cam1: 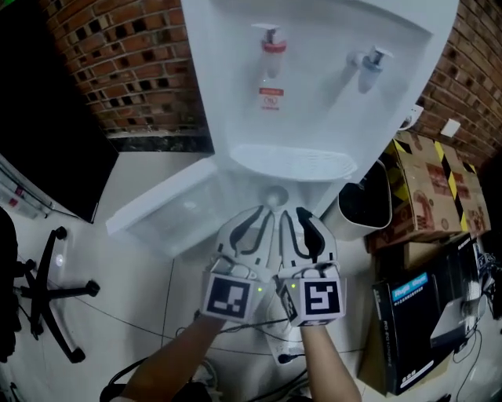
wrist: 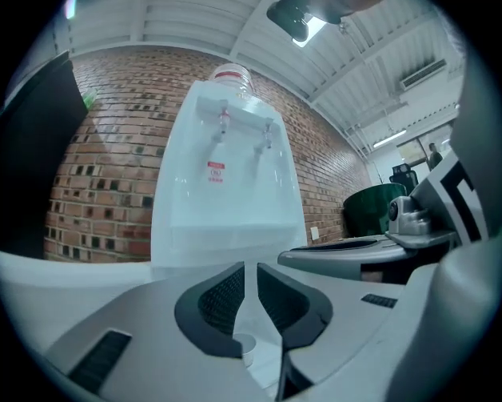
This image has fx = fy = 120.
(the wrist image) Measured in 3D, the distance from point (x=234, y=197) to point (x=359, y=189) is 267.3 cm.
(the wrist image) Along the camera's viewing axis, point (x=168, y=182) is 15.4 cm out.
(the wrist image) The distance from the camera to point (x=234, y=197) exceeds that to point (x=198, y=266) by 8.8 cm.
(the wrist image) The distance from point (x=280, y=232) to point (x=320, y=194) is 97.7 cm.
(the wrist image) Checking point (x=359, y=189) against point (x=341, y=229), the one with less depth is point (x=341, y=229).
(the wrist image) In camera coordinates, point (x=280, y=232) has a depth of 21.4 cm.
